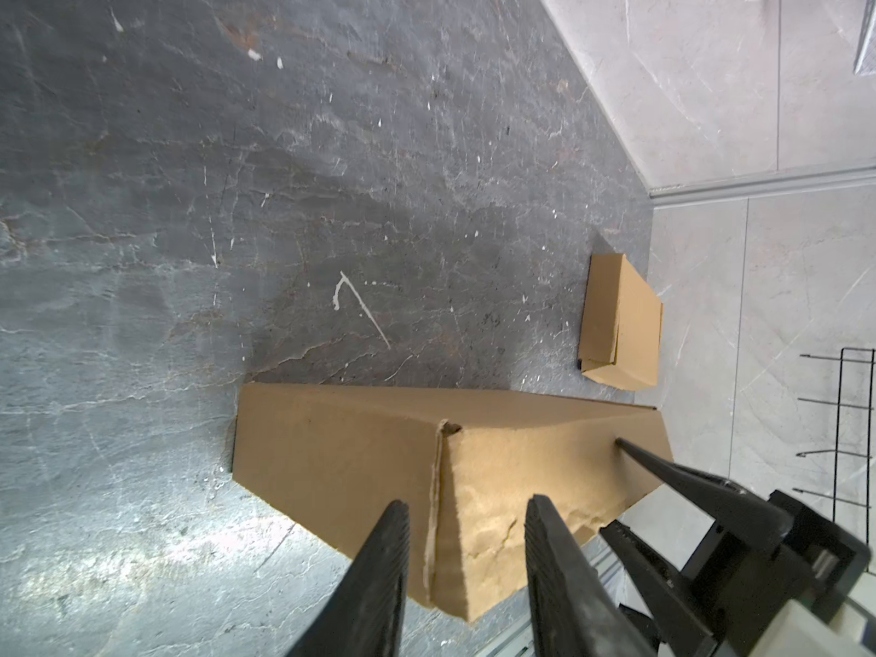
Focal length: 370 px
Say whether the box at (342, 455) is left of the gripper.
Yes
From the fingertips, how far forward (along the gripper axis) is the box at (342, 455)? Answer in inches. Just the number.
1.8
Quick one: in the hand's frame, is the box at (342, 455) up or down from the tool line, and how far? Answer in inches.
down by 1.0
